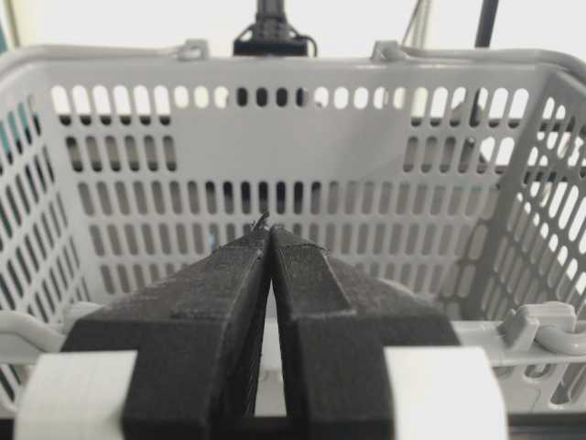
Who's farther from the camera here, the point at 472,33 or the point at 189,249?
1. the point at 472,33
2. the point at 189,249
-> 1. the point at 472,33
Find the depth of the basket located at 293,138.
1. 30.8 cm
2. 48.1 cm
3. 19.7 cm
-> 2. 48.1 cm
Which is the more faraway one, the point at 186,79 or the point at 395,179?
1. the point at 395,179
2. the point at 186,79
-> 1. the point at 395,179
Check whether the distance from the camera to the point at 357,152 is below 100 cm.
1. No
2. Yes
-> 2. Yes
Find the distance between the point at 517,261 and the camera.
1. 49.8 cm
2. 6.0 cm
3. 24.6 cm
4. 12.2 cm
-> 1. 49.8 cm
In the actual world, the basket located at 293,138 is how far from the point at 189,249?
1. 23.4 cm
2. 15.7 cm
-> 2. 15.7 cm
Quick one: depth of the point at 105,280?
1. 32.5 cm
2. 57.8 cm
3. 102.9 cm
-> 2. 57.8 cm
